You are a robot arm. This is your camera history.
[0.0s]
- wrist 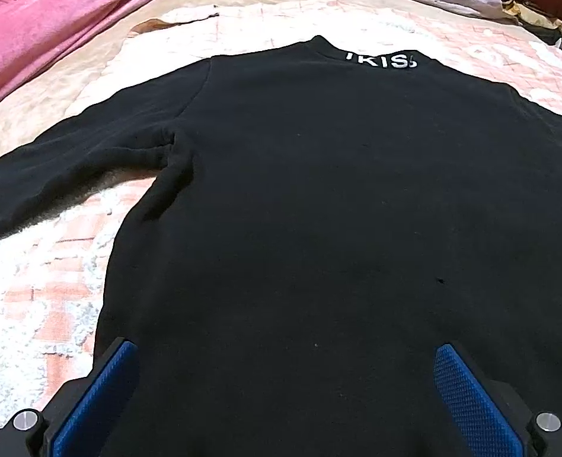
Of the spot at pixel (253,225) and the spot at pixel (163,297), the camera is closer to the spot at pixel (163,297).
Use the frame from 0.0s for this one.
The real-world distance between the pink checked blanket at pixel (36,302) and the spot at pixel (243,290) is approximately 5.3 inches.
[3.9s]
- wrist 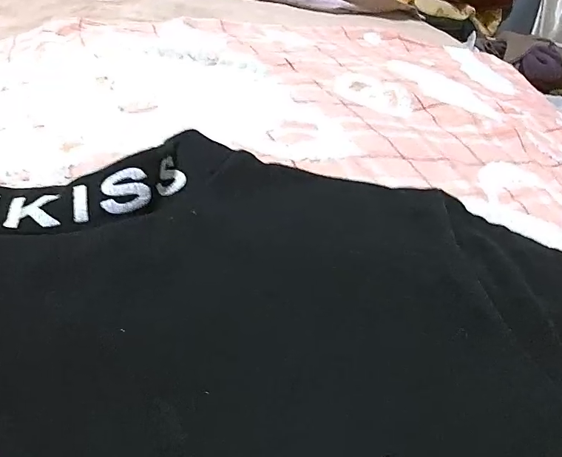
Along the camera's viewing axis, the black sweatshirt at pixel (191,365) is 5.1 inches out.
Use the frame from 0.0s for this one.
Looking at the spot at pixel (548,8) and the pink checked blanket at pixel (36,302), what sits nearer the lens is the pink checked blanket at pixel (36,302).
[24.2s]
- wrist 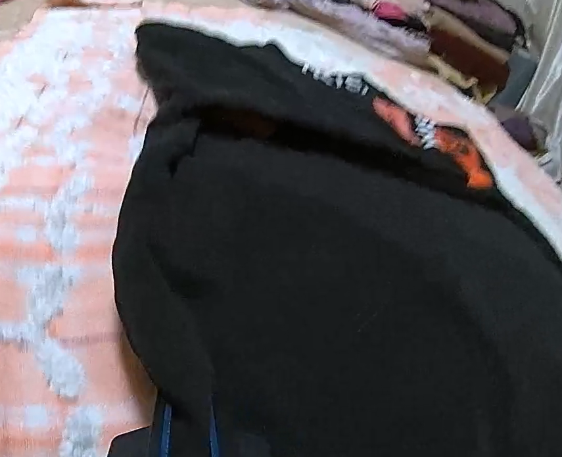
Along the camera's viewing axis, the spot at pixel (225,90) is 10.5 inches out.
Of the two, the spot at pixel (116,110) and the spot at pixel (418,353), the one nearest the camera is the spot at pixel (418,353).
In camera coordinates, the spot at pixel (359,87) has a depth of 17.6 inches.
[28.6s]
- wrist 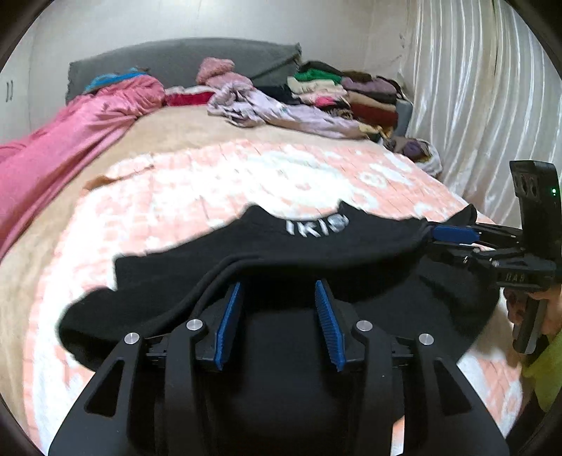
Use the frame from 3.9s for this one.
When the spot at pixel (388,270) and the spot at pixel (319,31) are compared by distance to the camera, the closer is the spot at pixel (388,270).
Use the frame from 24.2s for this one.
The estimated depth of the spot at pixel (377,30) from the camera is 37.9 inches.
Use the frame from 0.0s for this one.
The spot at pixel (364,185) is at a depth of 9.7 inches.
